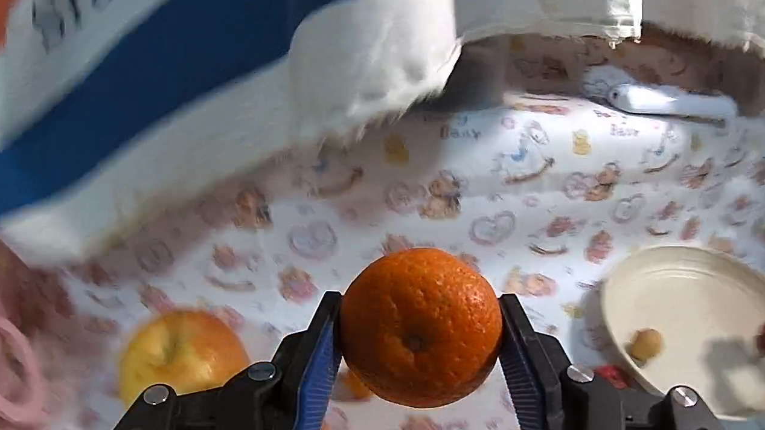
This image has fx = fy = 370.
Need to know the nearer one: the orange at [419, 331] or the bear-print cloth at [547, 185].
The orange is closer.
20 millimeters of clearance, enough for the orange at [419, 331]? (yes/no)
No
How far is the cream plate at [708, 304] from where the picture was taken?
Maybe 23.9 centimeters.
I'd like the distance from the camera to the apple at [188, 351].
Approximately 15.5 centimeters.
